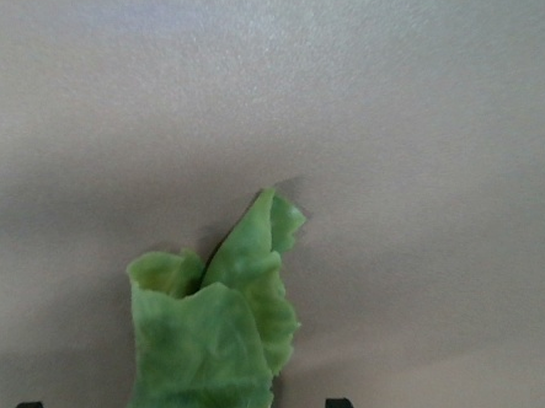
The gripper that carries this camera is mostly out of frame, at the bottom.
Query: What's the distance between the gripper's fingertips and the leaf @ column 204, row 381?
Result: Approx. 1.1cm
